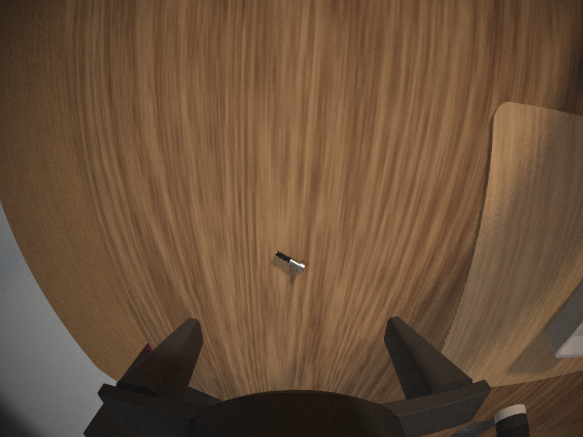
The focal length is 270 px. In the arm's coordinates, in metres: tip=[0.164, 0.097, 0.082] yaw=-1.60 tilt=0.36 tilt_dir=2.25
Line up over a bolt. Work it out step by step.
Bolt: pixel (292, 262)
Where the gripper would land: (324, 246)
Offset right in the image ≈ -0.020 m
Offset up in the image ≈ -0.013 m
Image right, in the arm's axes = (cos(yaw), sin(yaw)) = (cos(-1.60), sin(-1.60)) = (-0.029, -1.000)
Image up, in the arm's axes = (-sin(yaw), cos(yaw)) = (1.000, -0.029)
Move = offset right × image right + offset up × image up = -0.020 × (-0.029, -1.000) + (-0.013) × (1.000, -0.029) = (-0.012, 0.020) m
Goal = tip + move = (0.164, 0.097) + (-0.012, 0.020) = (0.152, 0.117) m
Length of the move = √((-0.012)² + 0.020²) = 0.023 m
Lined up before the move (within 0.02 m)? 0.023 ≥ 0.02, so no
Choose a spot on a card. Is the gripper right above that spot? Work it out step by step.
Card: pixel (472, 430)
Where the gripper would land: (324, 246)
Offset right in the image ≈ 0.278 m
Offset up in the image ≈ -0.322 m
Image right, in the arm's axes = (cos(yaw), sin(yaw)) = (cos(-1.60), sin(-1.60)) = (-0.029, -1.000)
Image up, in the arm's axes = (-sin(yaw), cos(yaw)) = (1.000, -0.029)
Move = offset right × image right + offset up × image up = 0.278 × (-0.029, -1.000) + (-0.322) × (1.000, -0.029) = (-0.330, -0.269) m
Goal = tip + move = (0.164, 0.097) + (-0.330, -0.269) = (-0.166, -0.172) m
Length of the move = √((-0.330)² + (-0.269)²) = 0.426 m
Lined up (within 0.02 m)? 0.426 ≥ 0.02, so no
